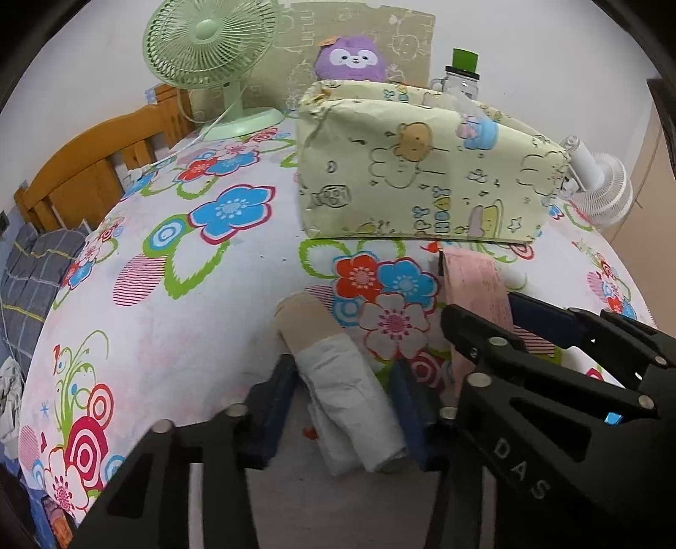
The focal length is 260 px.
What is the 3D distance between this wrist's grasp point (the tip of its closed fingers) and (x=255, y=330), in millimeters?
50

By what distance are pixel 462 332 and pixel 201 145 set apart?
467mm

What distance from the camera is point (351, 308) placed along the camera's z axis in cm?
14.9

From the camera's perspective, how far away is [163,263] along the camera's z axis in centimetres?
17.1

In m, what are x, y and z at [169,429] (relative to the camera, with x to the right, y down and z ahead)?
(-0.054, 0.042, 0.060)

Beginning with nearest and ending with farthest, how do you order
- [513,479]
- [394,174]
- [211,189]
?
[513,479], [394,174], [211,189]

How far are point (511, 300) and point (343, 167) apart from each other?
0.408ft

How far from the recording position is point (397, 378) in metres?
0.10

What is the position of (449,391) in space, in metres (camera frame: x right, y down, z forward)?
(0.055, 0.049, 0.117)

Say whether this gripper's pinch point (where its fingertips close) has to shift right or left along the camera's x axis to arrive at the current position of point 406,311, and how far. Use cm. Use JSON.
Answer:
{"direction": "right", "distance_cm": 3.8}

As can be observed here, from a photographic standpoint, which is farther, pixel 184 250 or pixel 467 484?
pixel 184 250

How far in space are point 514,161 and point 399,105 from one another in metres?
0.08

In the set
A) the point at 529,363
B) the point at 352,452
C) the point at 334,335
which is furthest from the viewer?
the point at 334,335

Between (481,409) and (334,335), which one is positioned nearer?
(481,409)

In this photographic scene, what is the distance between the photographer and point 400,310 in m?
0.15

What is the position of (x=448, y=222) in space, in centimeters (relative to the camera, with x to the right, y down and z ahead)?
(7.5, -5.1, 16.6)

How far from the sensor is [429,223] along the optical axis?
0.17m

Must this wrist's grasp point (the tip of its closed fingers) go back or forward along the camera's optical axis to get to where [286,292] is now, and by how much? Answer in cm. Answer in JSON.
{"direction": "forward", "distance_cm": 2.4}

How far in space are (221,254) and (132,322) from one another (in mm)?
85

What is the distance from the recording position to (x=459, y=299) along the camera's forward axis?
0.13 m

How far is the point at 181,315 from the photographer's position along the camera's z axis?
143mm

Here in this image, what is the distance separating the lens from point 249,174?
257mm

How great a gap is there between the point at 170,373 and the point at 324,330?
93mm

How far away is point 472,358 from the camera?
9.7 centimetres

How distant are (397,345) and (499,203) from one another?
0.12 metres

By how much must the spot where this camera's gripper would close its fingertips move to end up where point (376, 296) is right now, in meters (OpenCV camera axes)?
(0.022, -0.034, 0.024)

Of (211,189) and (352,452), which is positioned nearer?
(352,452)
